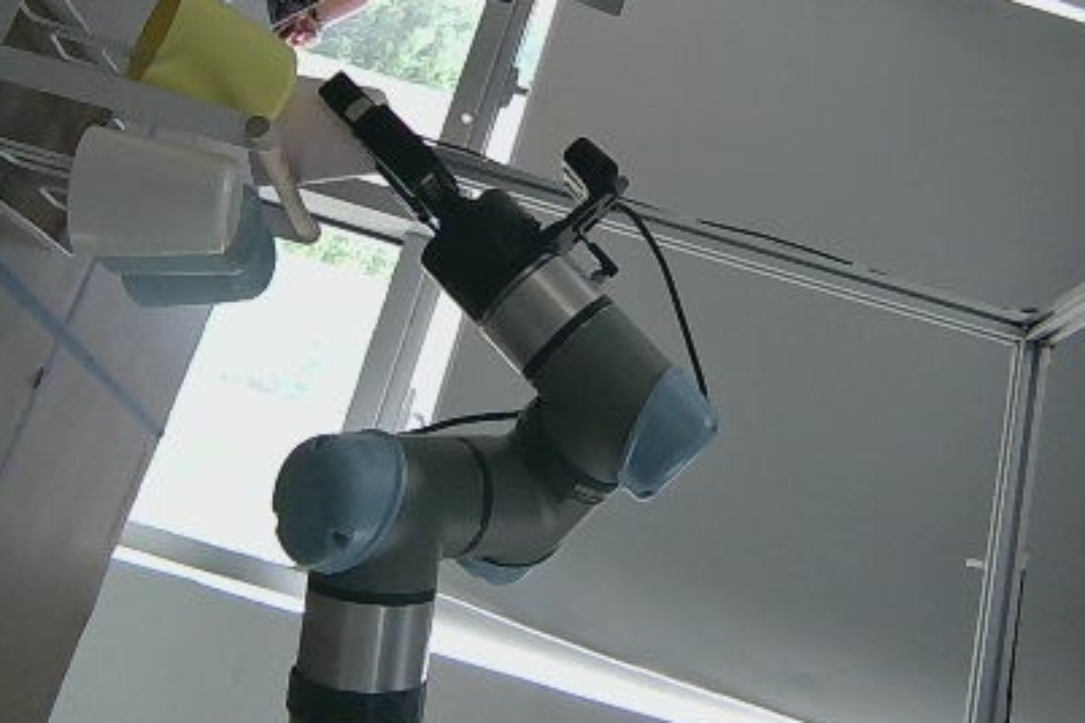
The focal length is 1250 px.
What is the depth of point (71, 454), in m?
1.064
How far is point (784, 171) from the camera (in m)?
2.824
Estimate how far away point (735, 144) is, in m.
2.836
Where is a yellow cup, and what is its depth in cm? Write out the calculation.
Position in the image: (201, 47)
Edge pixels: (147, 23), (292, 81)
Span in the image = √((292 - 147)² + (81 - 23)²) = 156 px
Physical span ≈ 9.1 cm
Distance from the camera = focal length × physical span / span in the image = 1250 × 9.1 / 156 = 72.9 cm
